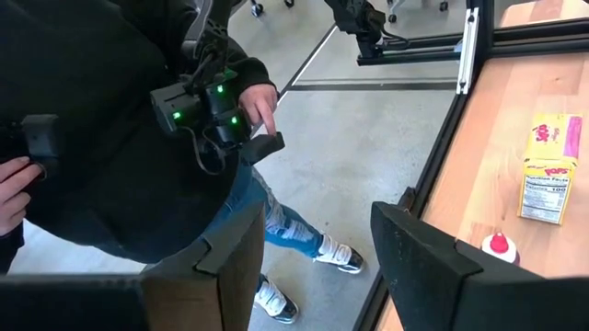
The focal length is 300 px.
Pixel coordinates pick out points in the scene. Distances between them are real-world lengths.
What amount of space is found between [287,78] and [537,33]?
2.335m

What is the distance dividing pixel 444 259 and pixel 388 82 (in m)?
2.174

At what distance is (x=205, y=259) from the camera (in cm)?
6.4

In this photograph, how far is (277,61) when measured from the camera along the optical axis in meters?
3.107

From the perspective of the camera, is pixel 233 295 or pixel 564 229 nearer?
pixel 233 295

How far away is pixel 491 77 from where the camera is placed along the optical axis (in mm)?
561

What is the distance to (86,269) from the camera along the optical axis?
2.179 m

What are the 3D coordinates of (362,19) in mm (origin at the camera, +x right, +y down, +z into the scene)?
(162, -337, 697)

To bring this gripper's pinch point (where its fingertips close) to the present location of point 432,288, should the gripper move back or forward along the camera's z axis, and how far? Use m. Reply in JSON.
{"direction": "back", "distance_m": 0.040}

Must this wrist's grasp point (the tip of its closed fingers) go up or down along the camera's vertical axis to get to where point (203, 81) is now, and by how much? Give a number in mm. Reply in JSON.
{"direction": "up", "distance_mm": 127}

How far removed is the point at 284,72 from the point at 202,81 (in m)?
2.601

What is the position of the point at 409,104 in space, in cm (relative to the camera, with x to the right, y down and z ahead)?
(71.5, -36.6, 183.8)

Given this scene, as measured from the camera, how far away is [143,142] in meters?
0.465

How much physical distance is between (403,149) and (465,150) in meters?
1.189

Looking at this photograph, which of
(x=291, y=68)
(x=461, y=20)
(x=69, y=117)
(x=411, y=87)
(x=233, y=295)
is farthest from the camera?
(x=291, y=68)

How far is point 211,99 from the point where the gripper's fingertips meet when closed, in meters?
0.331

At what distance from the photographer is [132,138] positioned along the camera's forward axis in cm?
45.5

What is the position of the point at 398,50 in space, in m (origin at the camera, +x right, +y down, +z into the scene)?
(0.258, -0.277, 0.725)

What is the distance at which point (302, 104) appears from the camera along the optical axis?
2.374 meters

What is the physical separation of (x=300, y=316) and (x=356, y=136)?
1.070 metres

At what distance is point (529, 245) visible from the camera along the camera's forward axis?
36.2cm

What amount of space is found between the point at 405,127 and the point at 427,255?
1.786 metres

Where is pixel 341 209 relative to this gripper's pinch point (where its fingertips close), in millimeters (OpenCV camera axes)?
(244, 218, 1453)

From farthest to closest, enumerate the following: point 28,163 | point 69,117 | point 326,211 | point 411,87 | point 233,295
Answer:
1. point 411,87
2. point 326,211
3. point 69,117
4. point 28,163
5. point 233,295

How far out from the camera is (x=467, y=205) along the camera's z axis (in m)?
0.429

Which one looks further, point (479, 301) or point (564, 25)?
point (564, 25)

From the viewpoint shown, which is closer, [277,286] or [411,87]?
[277,286]
